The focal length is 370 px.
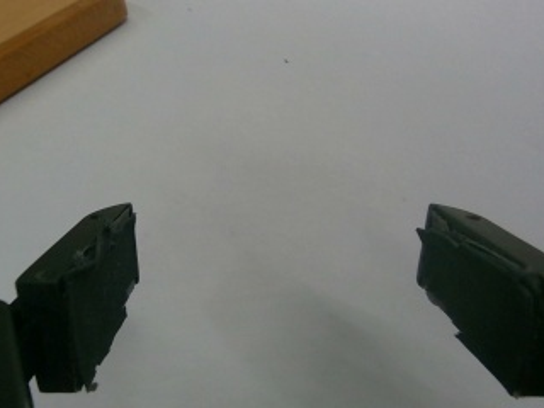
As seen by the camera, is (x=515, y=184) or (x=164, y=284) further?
(x=515, y=184)

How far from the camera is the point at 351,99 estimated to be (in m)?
0.20

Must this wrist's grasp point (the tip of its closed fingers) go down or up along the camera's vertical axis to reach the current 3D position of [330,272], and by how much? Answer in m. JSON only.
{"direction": "down", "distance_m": 0.019}

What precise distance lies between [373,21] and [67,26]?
0.18m

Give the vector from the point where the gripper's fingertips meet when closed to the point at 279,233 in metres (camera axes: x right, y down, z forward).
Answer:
(0.002, 0.005, 0.034)

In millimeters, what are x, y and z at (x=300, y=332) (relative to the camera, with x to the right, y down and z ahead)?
(9, 43, 125)

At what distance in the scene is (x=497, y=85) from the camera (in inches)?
8.29

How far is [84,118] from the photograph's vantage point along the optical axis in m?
0.18

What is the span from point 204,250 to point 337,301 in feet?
0.17

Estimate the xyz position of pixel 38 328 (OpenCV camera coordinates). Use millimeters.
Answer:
(-40, 21, 60)

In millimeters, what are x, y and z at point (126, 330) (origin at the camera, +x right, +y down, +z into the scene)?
(-49, 43, 121)

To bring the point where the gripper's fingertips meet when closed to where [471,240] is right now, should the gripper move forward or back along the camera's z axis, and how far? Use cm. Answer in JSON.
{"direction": "back", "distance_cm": 3.4}

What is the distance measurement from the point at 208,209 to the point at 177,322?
4.7 centimetres

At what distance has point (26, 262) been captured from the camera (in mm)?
132

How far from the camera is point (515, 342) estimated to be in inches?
2.69

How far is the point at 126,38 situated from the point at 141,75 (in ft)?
0.13

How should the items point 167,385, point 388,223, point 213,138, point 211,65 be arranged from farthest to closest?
point 211,65 > point 213,138 > point 388,223 > point 167,385

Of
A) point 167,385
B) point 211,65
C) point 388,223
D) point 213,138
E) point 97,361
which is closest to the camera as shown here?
point 97,361

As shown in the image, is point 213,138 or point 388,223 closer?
point 388,223

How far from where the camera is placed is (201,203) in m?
0.15

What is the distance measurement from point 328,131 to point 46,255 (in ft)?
0.47

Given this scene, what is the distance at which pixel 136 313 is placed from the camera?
12.4 cm

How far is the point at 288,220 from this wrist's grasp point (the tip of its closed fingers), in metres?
0.04

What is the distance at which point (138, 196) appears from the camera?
0.15 meters

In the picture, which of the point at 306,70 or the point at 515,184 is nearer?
the point at 515,184

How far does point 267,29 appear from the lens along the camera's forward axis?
23.1 cm
